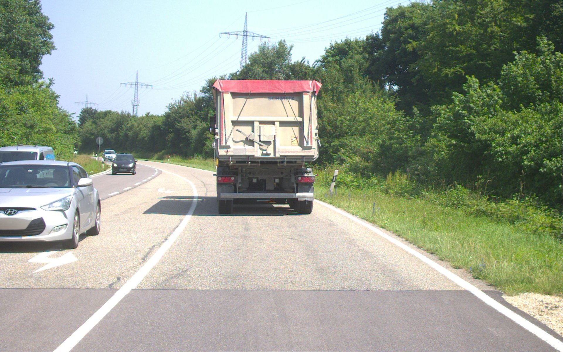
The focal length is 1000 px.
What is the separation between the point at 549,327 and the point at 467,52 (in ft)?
147

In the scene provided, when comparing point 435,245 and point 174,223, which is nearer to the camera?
point 435,245

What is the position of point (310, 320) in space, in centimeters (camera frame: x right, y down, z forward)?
(29, 136, 926)

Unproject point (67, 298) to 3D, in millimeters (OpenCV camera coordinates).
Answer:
(-2229, 1309, 10541)

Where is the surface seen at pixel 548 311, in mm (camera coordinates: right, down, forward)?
(2740, 1409, 10227)

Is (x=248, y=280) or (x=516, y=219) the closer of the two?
(x=248, y=280)

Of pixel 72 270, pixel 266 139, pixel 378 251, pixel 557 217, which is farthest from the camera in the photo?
pixel 266 139

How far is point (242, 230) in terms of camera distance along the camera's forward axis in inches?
792

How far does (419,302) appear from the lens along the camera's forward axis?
1048cm

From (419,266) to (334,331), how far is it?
5.56 metres

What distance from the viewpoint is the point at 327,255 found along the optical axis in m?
15.3

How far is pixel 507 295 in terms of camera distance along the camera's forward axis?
11060mm

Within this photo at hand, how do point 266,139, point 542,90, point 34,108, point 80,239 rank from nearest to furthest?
1. point 80,239
2. point 266,139
3. point 542,90
4. point 34,108

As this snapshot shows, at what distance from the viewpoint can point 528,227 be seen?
20.0m

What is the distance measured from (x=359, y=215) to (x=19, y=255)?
38.0ft

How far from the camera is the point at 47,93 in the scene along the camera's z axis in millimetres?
78642

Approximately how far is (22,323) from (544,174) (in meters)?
20.6

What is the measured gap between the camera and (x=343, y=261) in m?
14.5

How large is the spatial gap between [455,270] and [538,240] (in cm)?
440

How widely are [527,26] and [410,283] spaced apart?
30448 millimetres

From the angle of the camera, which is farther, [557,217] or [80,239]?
[557,217]

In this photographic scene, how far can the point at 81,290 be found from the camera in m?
11.2

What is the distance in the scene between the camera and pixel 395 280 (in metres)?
12.4
